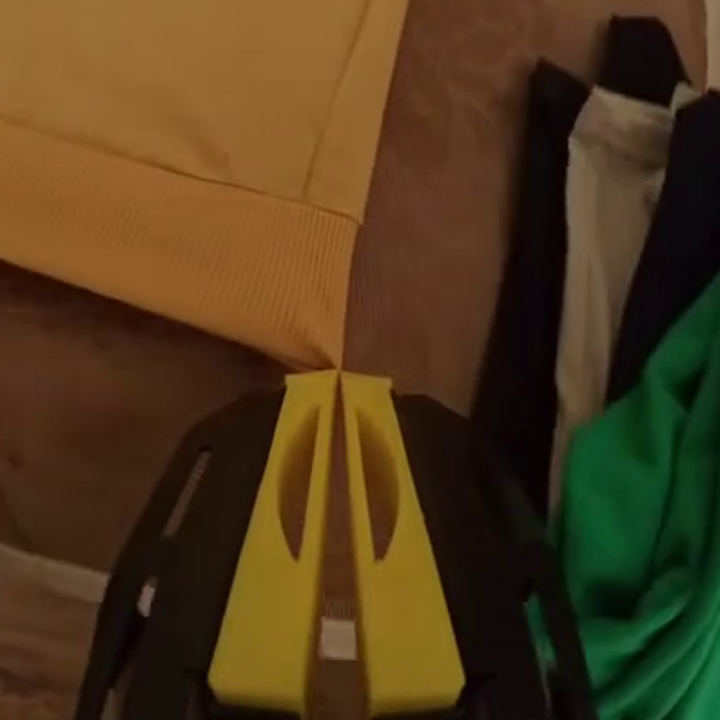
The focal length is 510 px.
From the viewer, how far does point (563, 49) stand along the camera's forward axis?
0.28 metres

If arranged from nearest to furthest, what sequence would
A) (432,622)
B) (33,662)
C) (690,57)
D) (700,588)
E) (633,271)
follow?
(432,622), (700,588), (633,271), (690,57), (33,662)

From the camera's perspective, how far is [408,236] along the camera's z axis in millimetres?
251

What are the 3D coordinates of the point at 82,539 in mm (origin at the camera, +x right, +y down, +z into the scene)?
(-122, 78, 196)

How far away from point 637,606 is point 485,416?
120 mm

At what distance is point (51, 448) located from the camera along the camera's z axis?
7.72 inches

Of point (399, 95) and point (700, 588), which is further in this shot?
point (399, 95)

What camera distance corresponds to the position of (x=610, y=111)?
0.802 feet

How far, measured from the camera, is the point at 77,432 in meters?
0.20

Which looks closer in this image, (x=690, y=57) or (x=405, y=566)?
(x=405, y=566)

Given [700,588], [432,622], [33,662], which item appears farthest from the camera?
[33,662]

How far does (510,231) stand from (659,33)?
19.4 cm

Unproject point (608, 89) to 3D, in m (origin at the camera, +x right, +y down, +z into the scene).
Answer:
(0.155, -0.167, 0.274)

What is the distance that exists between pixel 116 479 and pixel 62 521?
32 millimetres

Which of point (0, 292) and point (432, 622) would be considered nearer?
point (432, 622)

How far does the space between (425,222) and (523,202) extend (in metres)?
0.06

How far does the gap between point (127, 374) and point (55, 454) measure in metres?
0.05

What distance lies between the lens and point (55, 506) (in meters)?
0.19

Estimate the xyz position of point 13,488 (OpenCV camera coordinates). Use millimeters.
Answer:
(-152, 55, 189)

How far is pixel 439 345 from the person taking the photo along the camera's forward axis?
257 mm

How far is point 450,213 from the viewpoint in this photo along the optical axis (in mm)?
258

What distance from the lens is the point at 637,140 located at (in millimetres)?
250

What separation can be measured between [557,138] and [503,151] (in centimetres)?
3.3
